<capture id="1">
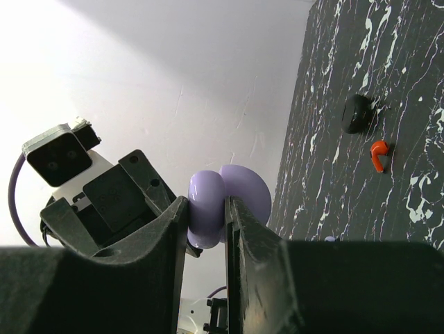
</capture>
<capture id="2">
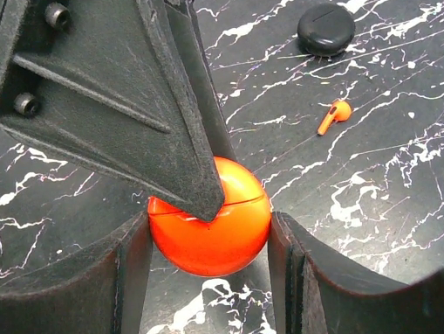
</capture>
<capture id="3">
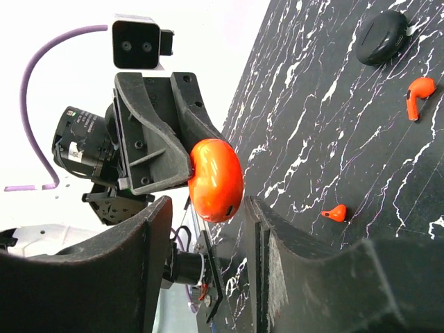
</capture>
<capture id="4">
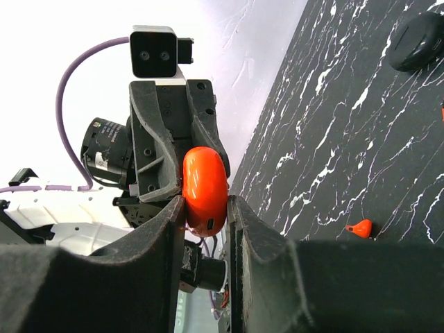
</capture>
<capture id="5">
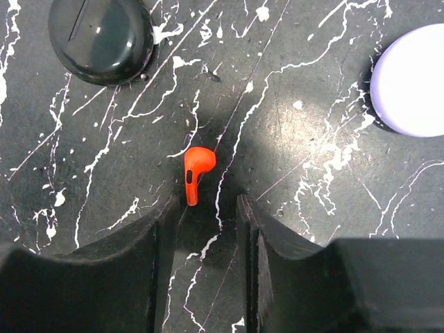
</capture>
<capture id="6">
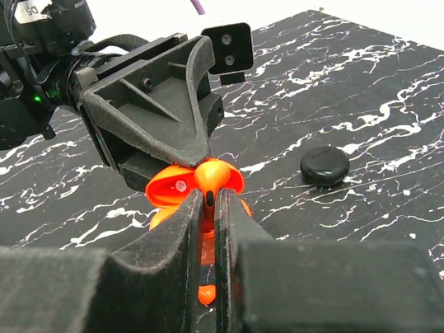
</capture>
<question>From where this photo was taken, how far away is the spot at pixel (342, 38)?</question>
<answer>57.4 cm</answer>
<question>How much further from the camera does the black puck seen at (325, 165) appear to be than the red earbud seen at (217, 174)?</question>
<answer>17.6 cm</answer>
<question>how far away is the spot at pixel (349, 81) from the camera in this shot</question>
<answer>46.2 cm</answer>
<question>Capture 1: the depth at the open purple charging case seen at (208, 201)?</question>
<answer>14.0 cm</answer>
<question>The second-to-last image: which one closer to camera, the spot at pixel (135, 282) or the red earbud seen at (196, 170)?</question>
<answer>The spot at pixel (135, 282)</answer>
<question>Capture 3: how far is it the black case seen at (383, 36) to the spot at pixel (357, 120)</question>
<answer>7.9 cm</answer>
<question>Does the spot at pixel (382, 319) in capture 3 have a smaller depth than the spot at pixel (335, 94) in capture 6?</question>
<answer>Yes</answer>
